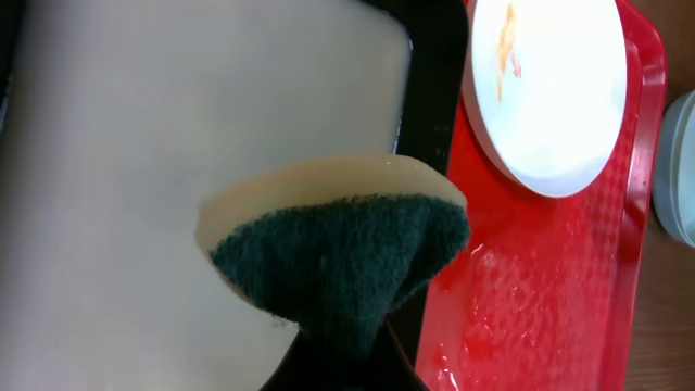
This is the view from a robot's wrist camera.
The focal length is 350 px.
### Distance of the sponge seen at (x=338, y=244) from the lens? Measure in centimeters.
About 6.8 cm.

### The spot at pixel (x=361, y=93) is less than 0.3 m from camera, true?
Yes.

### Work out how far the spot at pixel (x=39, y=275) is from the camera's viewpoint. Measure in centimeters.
About 13.4 cm.

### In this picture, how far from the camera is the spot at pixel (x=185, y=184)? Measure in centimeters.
About 15.7 cm.

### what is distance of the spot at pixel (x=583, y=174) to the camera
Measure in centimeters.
About 27.9 cm.

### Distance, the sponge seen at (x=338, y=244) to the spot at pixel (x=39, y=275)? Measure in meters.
About 0.135 m.

